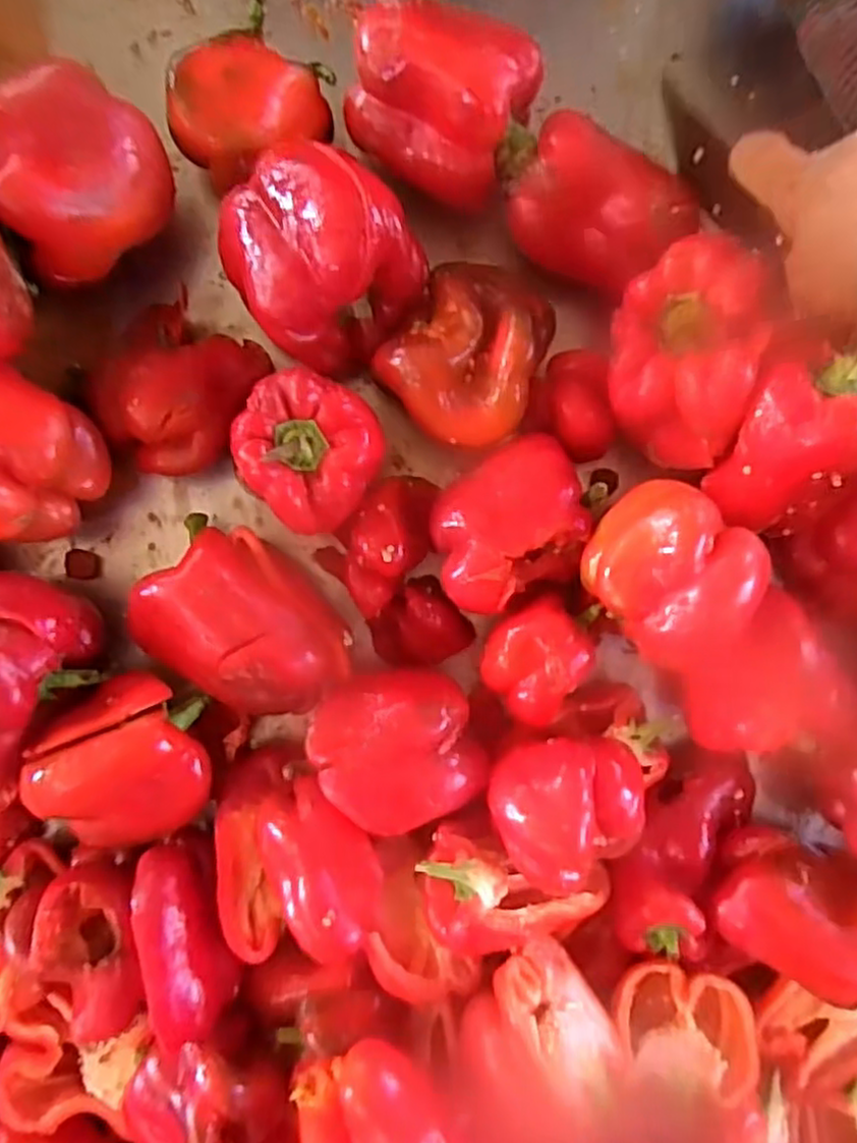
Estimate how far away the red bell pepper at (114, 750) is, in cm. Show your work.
Endpoints: (34, 817), (183, 727)
Physical size ≈ 10.8 cm
Apparent size = √((183 − 34)² + (817 − 727)²) = 174 px
Focal length ≈ 730 px
Depth = focal length × physical size / apparent size = 730 × 10.8 / 174 = 45.3 cm
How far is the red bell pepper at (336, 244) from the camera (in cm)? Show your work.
Endpoints: (235, 187), (397, 328)
Physical size ≈ 12.9 cm
Apparent size = √((397 − 235)² + (328 − 187)²) = 215 px
Depth = focal length × physical size / apparent size = 730 × 12.9 / 215 = 43.8 cm
